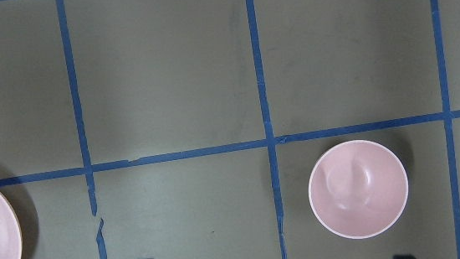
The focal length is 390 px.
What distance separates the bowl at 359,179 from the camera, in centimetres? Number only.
51.4
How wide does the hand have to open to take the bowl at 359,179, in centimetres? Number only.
11.8
